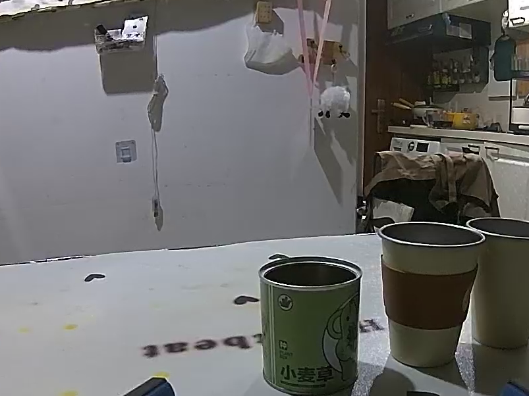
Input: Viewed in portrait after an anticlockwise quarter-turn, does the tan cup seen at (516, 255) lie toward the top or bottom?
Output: top
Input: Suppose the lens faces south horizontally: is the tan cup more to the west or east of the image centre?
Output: west
